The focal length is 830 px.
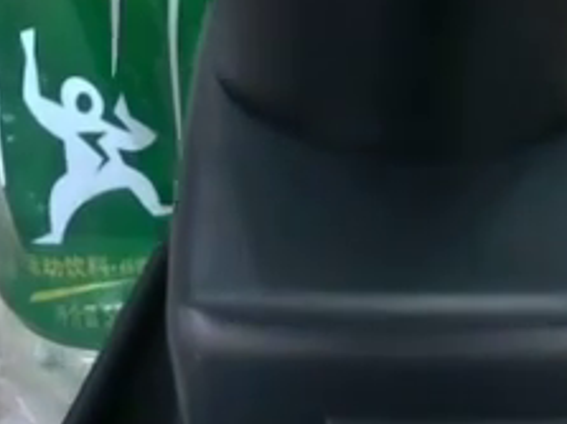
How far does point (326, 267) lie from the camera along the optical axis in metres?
0.055

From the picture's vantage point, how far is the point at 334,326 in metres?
0.052

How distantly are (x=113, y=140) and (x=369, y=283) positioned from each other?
0.120m

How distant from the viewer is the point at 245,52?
6.4cm

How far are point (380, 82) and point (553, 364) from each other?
0.022 m

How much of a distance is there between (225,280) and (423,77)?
2.0 cm

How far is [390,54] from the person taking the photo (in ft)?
0.191

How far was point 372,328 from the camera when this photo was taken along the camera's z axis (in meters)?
0.052

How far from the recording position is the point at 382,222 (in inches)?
2.27

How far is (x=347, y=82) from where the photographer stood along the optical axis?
0.197ft

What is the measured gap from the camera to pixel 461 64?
0.059 metres

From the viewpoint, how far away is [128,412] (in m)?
0.086

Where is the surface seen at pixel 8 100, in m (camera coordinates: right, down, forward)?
(-0.052, -0.021, 0.165)

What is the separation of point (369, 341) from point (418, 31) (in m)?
0.021

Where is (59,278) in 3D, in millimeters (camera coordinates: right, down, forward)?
(-47, 14, 180)

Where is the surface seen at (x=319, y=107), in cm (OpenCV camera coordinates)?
(0.3, -0.7, 6.2)
